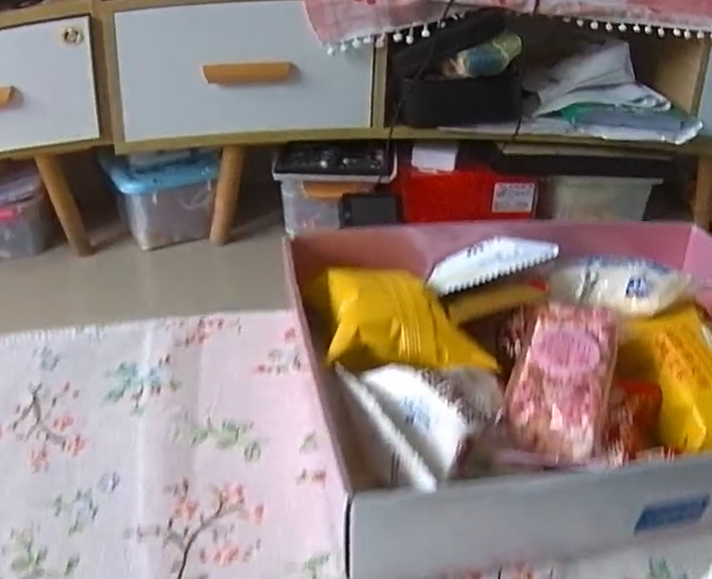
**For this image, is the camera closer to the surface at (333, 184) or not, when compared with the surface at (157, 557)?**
no

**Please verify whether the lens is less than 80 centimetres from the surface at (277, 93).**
no

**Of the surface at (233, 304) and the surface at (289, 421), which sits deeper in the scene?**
the surface at (233, 304)

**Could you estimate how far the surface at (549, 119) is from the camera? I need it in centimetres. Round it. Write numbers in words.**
one hundred twelve centimetres

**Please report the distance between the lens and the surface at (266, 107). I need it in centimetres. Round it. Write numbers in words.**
one hundred five centimetres

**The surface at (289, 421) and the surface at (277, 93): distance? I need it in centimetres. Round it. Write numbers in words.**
eighty centimetres

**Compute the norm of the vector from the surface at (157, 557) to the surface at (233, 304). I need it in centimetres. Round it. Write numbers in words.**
seventy-nine centimetres

